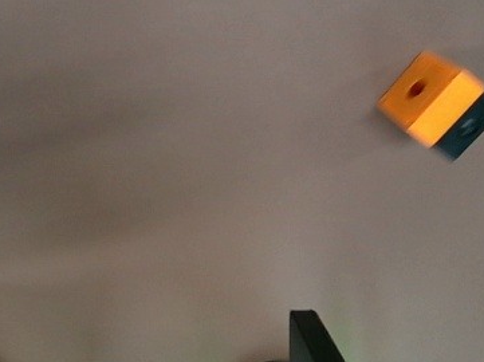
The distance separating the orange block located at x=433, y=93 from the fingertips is 0.433 m.
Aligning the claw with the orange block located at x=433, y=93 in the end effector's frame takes 0.266 m to the right and 0.056 m up.
